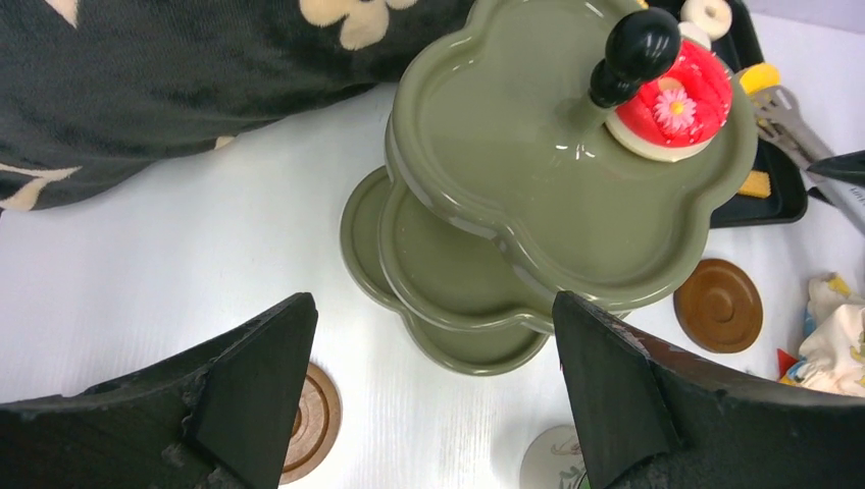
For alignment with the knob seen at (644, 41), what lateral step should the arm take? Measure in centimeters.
right by 8.4 cm
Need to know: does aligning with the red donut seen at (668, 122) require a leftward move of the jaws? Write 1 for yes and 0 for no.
0
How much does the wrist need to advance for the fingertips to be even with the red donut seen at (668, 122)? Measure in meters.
around 0.105 m
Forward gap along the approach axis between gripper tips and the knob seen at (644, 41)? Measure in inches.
around 3.7 in
